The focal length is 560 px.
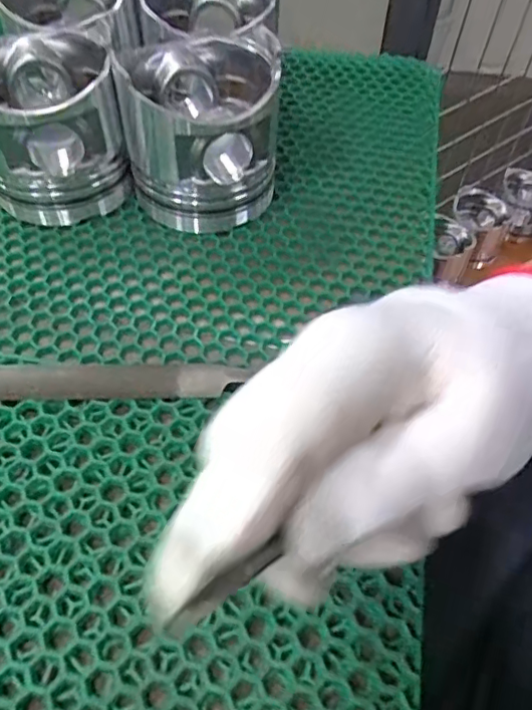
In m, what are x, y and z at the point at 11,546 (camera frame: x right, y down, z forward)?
(-0.105, 0.079, 0.232)

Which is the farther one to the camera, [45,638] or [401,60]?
[401,60]

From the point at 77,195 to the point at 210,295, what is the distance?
11.4 cm

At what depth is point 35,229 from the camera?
1.147 ft

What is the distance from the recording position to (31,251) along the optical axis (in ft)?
1.111

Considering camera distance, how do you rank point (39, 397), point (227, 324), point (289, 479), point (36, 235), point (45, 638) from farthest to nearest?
point (36, 235)
point (227, 324)
point (39, 397)
point (45, 638)
point (289, 479)

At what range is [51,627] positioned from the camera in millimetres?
214

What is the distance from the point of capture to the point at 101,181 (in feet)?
1.179

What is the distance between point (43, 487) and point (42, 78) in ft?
0.900

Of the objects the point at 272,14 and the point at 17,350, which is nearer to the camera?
the point at 17,350

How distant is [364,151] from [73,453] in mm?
295

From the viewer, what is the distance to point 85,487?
0.813 ft

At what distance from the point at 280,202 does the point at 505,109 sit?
57.5 centimetres

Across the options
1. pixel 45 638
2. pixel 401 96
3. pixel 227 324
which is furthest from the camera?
pixel 401 96

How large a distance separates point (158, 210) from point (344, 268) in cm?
12.0

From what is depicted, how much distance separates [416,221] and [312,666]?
276 millimetres

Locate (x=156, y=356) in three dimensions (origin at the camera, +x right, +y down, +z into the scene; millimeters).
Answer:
(-57, 1, 294)

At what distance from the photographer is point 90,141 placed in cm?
32.0

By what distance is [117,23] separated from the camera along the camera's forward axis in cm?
36.5

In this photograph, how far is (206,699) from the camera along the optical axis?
0.671 ft

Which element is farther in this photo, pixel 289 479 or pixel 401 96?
pixel 401 96

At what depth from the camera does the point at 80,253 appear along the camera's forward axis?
33.8 centimetres

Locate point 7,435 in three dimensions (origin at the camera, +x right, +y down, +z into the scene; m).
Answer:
(-0.119, 0.037, 0.261)
